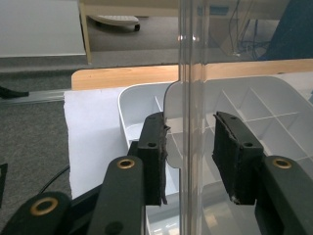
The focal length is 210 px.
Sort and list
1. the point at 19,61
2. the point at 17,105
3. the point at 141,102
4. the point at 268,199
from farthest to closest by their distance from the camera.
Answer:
the point at 19,61, the point at 17,105, the point at 141,102, the point at 268,199

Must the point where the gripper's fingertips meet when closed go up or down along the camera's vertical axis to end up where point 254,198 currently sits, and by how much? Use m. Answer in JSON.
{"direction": "down", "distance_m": 0.022}

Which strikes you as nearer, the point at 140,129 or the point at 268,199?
the point at 268,199

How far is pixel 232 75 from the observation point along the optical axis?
134mm

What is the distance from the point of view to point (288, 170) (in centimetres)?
6.2

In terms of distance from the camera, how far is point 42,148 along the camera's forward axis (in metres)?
1.020

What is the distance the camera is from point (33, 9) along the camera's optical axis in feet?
3.797

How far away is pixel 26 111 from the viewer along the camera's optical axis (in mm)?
1153

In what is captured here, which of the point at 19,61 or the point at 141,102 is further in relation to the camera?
the point at 19,61

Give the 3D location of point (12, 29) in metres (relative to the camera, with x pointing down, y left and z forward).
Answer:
(-0.479, 0.787, 1.200)

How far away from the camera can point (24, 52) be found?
1.308 meters

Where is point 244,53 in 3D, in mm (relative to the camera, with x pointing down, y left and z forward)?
(-39, -53, 126)

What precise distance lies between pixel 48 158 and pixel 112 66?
760mm

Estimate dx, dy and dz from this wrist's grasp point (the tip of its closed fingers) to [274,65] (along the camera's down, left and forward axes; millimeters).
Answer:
(-41, -59, 19)

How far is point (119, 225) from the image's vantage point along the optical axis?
0.159 ft

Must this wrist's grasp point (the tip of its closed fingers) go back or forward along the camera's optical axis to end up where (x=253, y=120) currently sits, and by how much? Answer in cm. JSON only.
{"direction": "forward", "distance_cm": 3.1}

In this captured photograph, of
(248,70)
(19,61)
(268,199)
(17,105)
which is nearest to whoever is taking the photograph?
(268,199)

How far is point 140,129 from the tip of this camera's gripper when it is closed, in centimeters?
23.8

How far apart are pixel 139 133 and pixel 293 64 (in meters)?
0.247

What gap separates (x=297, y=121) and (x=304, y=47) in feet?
0.169

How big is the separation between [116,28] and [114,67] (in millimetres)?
566

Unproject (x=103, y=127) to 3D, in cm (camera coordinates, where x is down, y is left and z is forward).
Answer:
(1.7, 8.6, 35.1)

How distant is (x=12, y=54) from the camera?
129.8cm

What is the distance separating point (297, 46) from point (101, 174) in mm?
265

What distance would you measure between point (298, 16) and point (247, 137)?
92 mm

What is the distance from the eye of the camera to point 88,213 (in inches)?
2.58
